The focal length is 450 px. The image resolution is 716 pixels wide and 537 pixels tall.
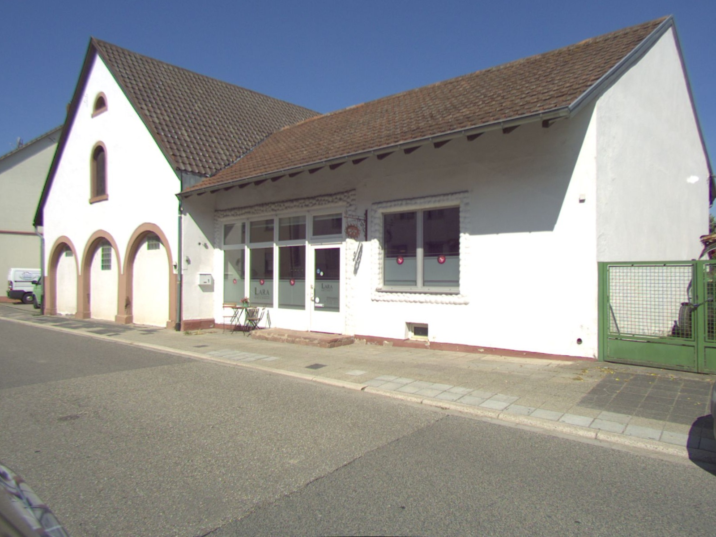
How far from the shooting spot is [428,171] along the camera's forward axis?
9131 millimetres

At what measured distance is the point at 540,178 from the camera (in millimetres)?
7728

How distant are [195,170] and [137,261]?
404 cm

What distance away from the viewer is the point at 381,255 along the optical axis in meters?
9.98

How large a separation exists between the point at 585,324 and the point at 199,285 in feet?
34.3

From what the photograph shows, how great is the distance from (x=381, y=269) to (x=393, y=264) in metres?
0.32

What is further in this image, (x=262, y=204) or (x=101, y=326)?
(x=101, y=326)

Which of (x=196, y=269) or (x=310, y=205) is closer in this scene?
(x=310, y=205)

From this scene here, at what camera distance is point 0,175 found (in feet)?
98.4

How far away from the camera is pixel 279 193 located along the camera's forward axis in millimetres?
11934

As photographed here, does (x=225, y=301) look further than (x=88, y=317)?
No

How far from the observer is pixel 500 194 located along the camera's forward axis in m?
8.19

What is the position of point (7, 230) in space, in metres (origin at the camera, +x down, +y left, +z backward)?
(-2.45, 23.15, -30.23)

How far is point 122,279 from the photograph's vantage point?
15452 millimetres

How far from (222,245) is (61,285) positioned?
10313mm

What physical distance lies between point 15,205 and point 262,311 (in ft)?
91.0

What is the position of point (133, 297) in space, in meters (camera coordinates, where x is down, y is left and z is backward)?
(0.96, 7.60, -15.38)

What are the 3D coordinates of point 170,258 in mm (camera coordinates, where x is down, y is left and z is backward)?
(-298, 5574, -13487)

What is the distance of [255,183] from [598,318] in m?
8.09

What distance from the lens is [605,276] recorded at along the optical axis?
23.3 feet

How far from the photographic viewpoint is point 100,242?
1699 centimetres

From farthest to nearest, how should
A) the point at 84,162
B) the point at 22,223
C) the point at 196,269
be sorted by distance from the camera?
the point at 22,223, the point at 84,162, the point at 196,269

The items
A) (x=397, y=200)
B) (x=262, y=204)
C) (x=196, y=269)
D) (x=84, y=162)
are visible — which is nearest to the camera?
(x=397, y=200)
